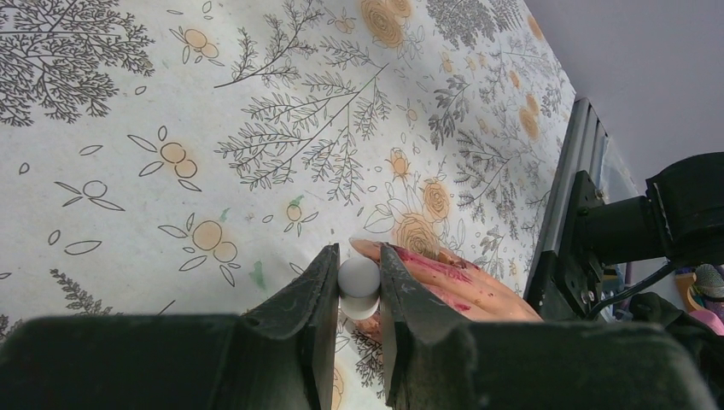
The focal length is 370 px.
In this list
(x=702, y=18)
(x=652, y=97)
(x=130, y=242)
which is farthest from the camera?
(x=652, y=97)

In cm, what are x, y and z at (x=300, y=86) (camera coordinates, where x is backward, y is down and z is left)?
(-20.5, -6.8, 3.6)

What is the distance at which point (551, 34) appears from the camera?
0.571 meters

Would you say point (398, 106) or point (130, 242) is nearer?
point (130, 242)

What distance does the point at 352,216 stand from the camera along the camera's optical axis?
202 millimetres

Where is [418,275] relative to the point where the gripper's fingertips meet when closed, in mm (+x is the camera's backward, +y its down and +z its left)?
(-46, 17, -31)

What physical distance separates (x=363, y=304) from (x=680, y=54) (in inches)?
25.49

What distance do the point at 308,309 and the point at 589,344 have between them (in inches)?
2.41

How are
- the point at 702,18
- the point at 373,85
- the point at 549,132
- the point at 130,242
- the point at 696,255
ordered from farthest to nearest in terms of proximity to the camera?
the point at 702,18 > the point at 549,132 > the point at 696,255 > the point at 373,85 > the point at 130,242

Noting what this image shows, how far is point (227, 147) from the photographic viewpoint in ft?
0.545

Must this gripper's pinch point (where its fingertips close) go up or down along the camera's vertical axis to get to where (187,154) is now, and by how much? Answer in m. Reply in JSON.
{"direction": "up", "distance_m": 0.042}

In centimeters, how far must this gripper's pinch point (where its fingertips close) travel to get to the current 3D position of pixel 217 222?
6.1

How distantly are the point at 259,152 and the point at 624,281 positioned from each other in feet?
1.546

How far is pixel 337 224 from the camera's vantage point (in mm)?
194

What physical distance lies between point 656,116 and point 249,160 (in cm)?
66.5

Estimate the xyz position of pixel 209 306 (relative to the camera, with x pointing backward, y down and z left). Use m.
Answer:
(-0.142, 0.038, 0.060)

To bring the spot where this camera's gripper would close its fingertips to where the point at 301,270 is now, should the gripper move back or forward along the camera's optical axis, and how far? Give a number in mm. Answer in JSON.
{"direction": "forward", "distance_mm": 23}

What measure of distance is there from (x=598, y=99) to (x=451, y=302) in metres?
0.580

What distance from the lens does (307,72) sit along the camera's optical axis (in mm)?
212

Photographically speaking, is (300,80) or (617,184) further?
(617,184)

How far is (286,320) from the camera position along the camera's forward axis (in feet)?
0.244

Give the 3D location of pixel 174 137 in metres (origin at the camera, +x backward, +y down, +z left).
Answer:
(-0.152, -0.030, 0.079)

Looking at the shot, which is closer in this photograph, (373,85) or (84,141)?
(84,141)

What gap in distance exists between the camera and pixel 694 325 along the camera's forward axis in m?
0.473

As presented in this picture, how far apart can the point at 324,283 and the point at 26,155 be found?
0.354 ft

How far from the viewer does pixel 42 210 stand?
11.8cm

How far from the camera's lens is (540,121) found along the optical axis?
1.420 ft
